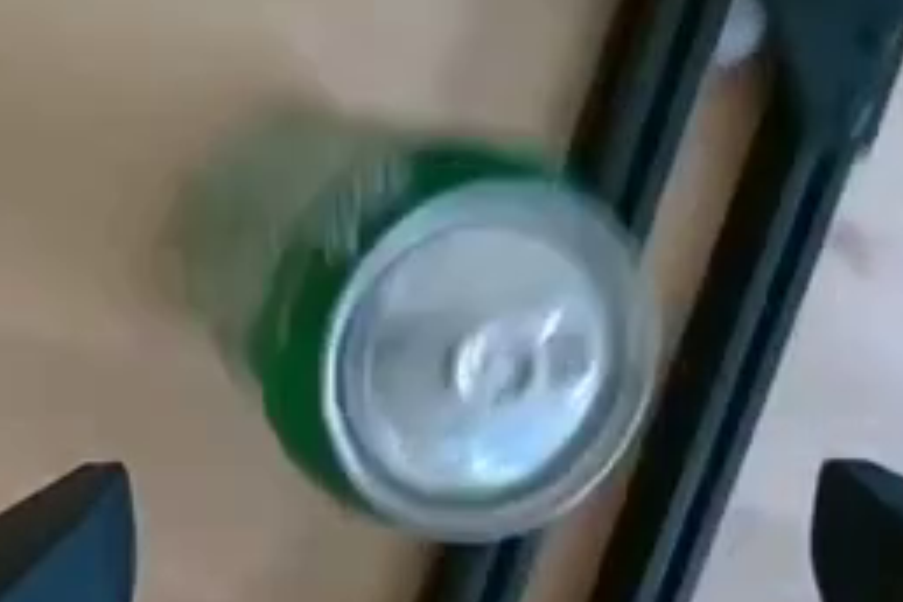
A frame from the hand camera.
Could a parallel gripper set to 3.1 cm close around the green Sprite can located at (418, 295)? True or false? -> False.
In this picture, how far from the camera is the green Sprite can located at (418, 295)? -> The depth is 17.0 cm.
